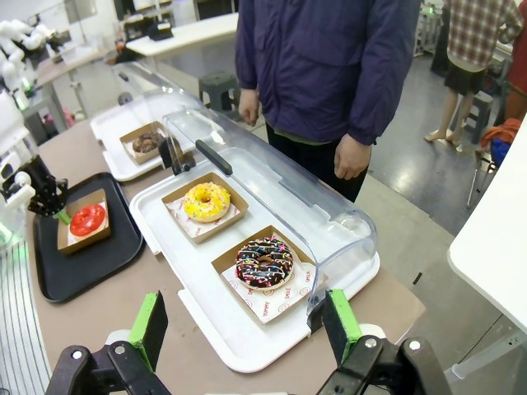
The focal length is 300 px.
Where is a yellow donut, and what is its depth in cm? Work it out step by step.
Position in the image: (207, 202)
Endpoints: (184, 202), (229, 202)
Span in pixels = 229 − 184 = 45 px
Real span ≈ 9.0 cm
Depth = focal length × real span / span in pixels = 300 × 9.0 / 45 = 60.0 cm
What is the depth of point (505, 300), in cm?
39.7
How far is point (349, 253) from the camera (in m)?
0.364
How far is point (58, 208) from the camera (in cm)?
56.8
